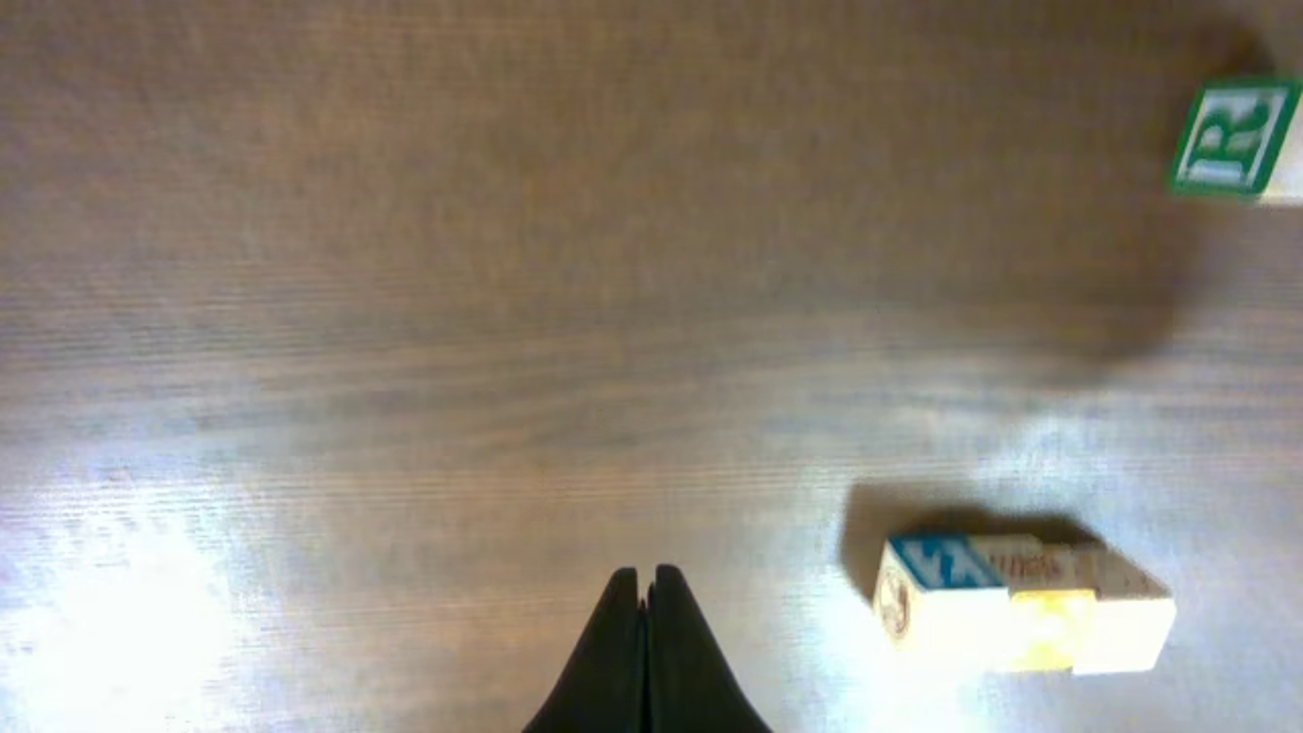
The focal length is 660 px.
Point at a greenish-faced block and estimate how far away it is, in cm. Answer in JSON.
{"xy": [1242, 141], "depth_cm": 17.2}
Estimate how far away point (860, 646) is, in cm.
24.8
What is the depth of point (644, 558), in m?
0.22
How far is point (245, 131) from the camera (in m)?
0.17
